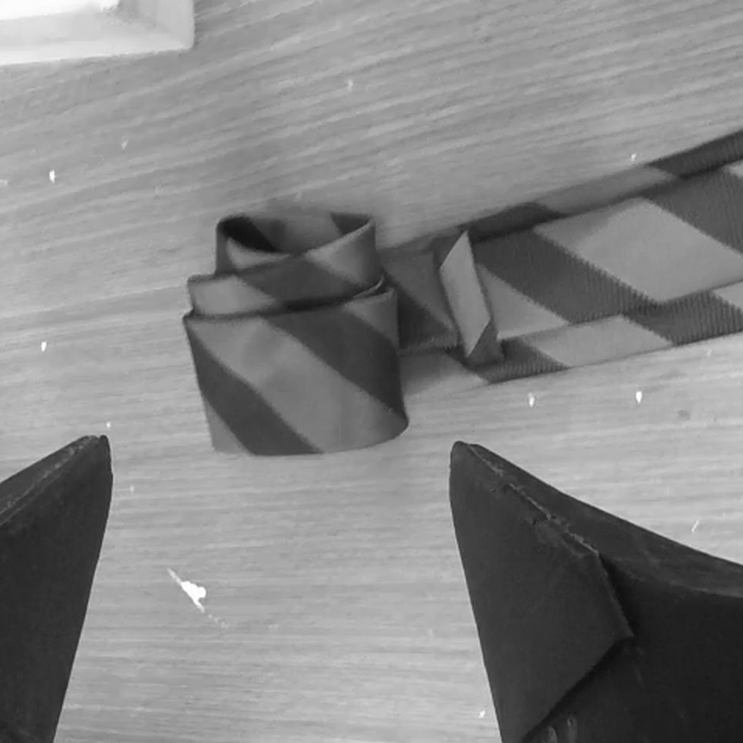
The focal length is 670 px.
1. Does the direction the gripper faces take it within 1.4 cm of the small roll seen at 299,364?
No
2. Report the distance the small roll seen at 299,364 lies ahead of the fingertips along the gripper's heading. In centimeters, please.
5.6 cm
